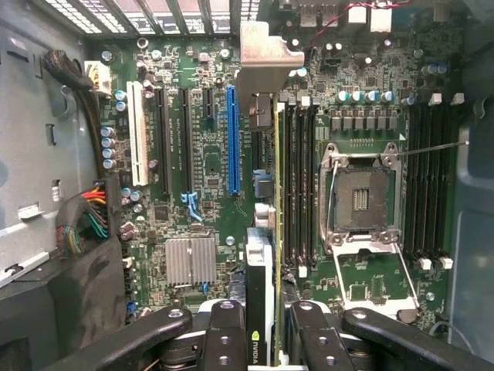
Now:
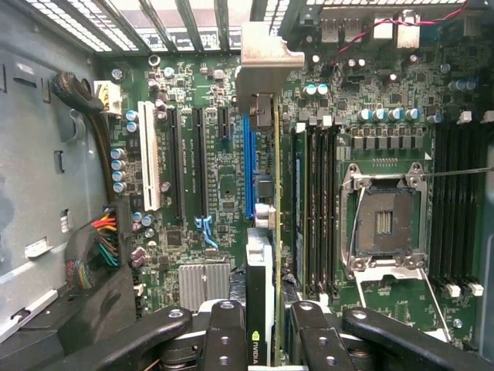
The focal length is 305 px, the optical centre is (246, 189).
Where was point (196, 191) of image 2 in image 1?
[182, 168]
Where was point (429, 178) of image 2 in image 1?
[403, 158]
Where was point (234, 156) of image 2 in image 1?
[218, 135]
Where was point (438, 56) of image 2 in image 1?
[412, 42]
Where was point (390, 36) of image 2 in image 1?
[363, 21]
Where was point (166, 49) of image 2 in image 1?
[153, 32]
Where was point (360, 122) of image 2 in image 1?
[338, 104]
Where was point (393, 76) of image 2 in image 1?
[368, 60]
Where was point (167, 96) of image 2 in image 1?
[154, 77]
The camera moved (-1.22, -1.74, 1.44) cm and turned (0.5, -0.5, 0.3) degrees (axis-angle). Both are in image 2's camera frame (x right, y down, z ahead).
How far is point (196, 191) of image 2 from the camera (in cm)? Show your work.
Match in image 1: (182, 168)
Lens distortion: small
Without the rotation = (182, 168) rotated by (-0.5, 0.5, -0.3) degrees = (185, 171)
Shift in y = 171 - 191 = -20 px
Pixels from centre = 171 - 189 = -18 px
Depth = (focal length * move down - pixels from centre * move ahead) / shift = (305 * (-1.74) - (-18) * 1.44) / (-20) = (-530.7 - (-25.92)) / (-20) = -504.78 / (-20) = 25.2 cm
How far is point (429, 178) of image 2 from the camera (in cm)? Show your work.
Match in image 1: (403, 158)
Lens distortion: small
Without the rotation = (403, 158) rotated by (-0.5, 0.5, -0.3) degrees = (406, 160)
Shift in x = 406 - 429 = -23 px
Pixels from centre = 406 - 246 = 160 px
Depth = (focal length * move right - pixels from centre * move ahead) / shift = (305 * (-1.22) - 160 * 1.44) / (-23) = (-372.1 - 230.4) / (-23) = -602.5 / (-23) = 26.2 cm
